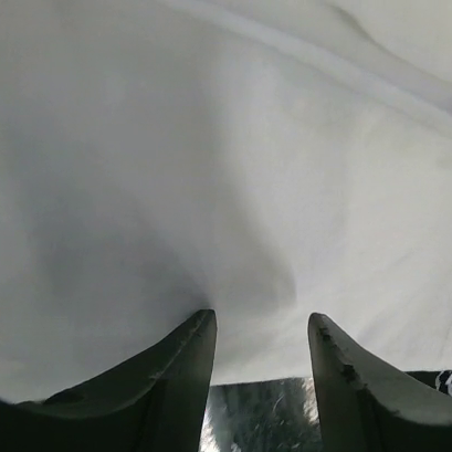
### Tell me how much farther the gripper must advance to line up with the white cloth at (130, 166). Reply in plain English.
The white cloth at (130, 166): 1.9 centimeters.

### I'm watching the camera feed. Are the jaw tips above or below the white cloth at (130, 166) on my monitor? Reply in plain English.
In the shot, the jaw tips are below the white cloth at (130, 166).

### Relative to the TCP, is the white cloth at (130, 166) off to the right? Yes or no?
no

